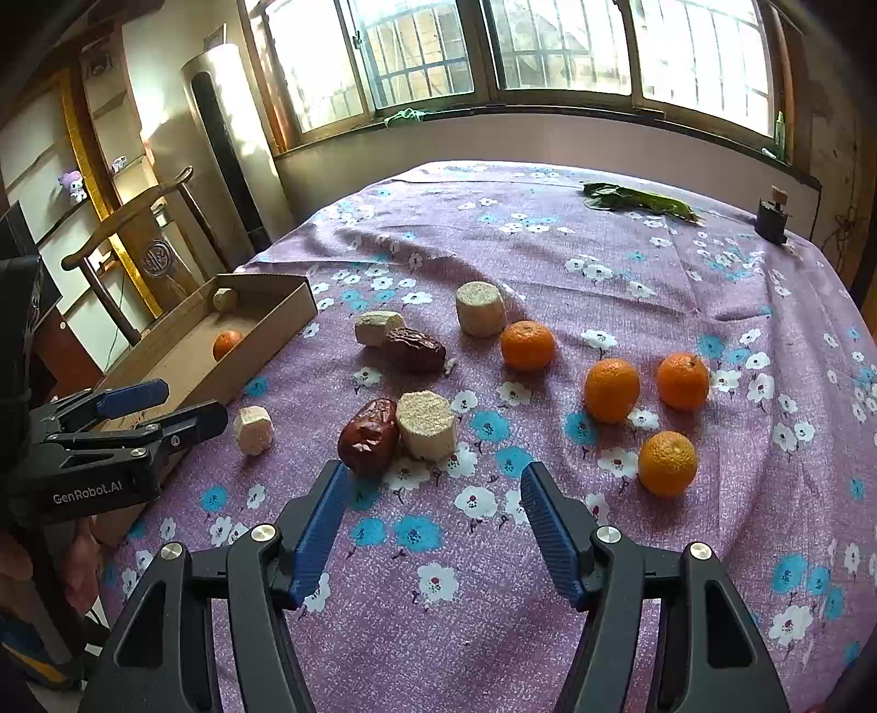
Would you mind estimating how wide the dark date located at (366, 441) is? I need it in centimetres.
3.0

What is the maximum extent of the dark date located at (366, 441)? I need it in centimetres.
4.6

how far between the dark date located at (366, 441) and the cardboard box located at (294, 307)
I need it in centimetres.
17.6

Which object lies further away from the lens, the cardboard box located at (294, 307) or the dark date located at (366, 441)?
cardboard box

